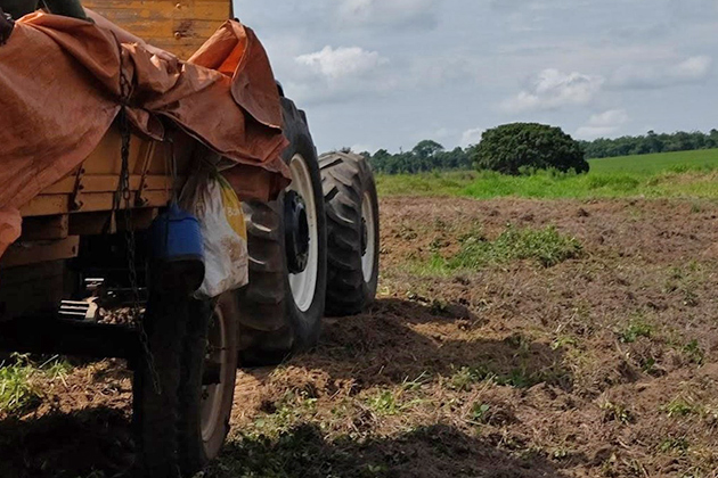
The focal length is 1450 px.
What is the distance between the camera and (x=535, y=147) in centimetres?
3967

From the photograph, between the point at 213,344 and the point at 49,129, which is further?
the point at 213,344

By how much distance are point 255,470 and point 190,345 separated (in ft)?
2.40

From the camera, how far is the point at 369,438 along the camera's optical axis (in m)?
6.51

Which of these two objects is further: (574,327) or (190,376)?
(574,327)

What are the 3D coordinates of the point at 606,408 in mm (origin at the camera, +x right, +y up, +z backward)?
(1202, -815, -7239)

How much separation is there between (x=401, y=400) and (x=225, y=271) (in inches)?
89.8

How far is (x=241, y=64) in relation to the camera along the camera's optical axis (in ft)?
17.8

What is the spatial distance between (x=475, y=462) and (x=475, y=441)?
34cm

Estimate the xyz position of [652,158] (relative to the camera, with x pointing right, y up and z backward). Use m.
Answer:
(9.12, 2.52, -45.59)

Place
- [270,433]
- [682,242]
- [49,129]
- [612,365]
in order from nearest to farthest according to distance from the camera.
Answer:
[49,129]
[270,433]
[612,365]
[682,242]

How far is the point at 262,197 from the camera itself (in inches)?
229

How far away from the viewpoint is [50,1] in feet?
18.8

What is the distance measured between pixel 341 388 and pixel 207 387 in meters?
1.86

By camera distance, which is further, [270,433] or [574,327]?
[574,327]

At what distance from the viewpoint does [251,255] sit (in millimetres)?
6832

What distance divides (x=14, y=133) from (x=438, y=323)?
648cm

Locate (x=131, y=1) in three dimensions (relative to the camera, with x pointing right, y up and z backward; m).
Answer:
(-1.11, 1.16, -7.00)

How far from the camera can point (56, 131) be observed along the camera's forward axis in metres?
3.73

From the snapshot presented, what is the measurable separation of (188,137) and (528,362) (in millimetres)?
3904

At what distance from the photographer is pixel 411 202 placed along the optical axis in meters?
20.0

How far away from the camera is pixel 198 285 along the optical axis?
5141 millimetres

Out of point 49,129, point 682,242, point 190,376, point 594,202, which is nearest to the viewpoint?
point 49,129
